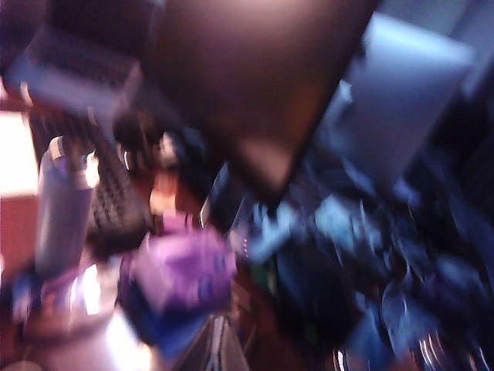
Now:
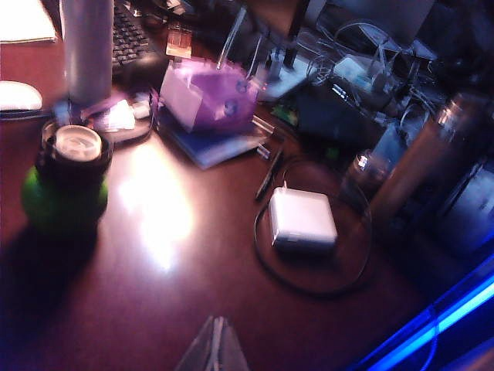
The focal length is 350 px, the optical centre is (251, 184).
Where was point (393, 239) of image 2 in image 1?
out of view
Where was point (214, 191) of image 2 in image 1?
out of view
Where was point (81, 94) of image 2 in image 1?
[47, 265]
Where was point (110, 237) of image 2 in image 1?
out of view
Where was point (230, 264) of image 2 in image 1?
out of view
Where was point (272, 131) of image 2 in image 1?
[247, 303]
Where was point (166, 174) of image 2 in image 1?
out of view
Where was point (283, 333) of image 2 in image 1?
out of view
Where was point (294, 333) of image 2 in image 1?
out of view
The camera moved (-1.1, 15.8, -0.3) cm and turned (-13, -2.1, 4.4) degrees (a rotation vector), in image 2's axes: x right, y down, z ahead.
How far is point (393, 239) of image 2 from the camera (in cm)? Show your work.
Same point in image 1: out of view, so can't triangulate
Estimated depth ~ 48.9 cm
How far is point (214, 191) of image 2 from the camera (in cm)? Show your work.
Same point in image 1: out of view, so can't triangulate
Estimated depth ~ 49.3 cm
